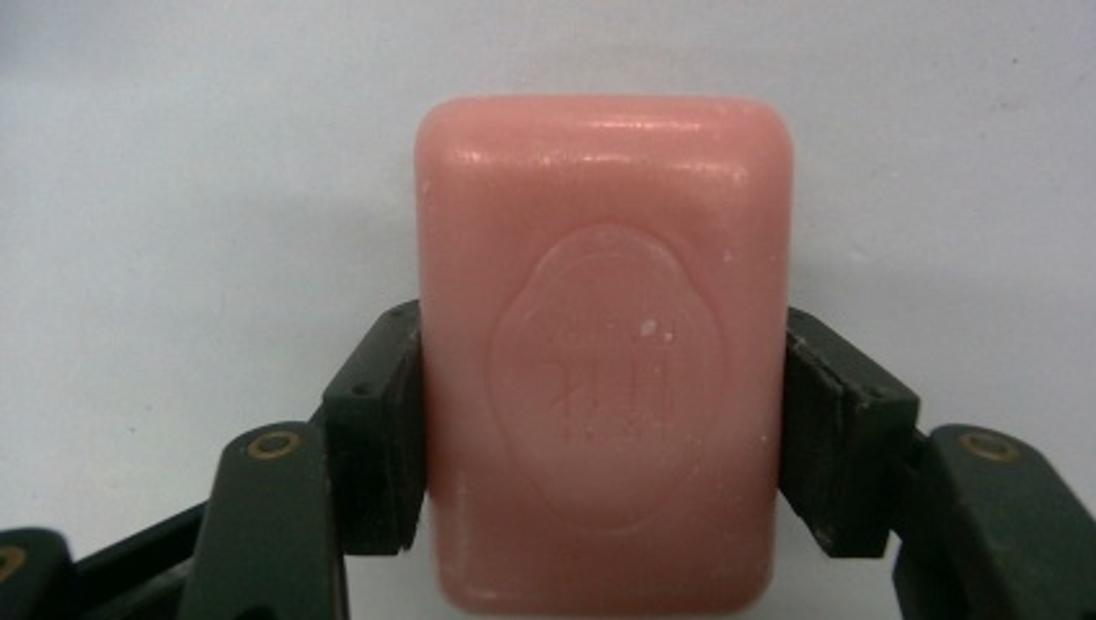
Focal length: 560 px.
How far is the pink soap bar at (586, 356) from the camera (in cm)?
7.4
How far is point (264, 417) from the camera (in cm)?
10.9
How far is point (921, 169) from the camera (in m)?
0.097
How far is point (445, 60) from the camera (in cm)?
9.8
